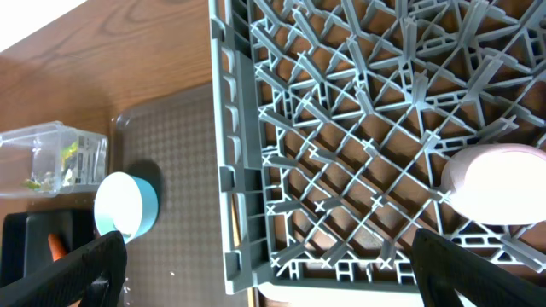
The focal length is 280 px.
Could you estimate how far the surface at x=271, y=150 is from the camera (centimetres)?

~38.3 cm

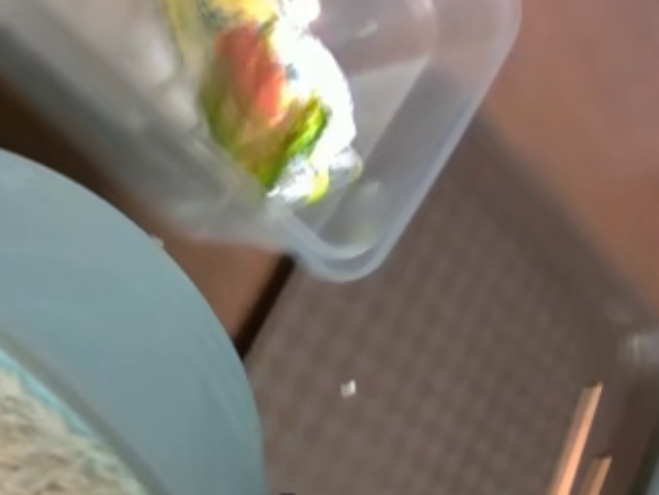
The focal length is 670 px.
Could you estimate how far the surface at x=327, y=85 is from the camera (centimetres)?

~18.9 cm

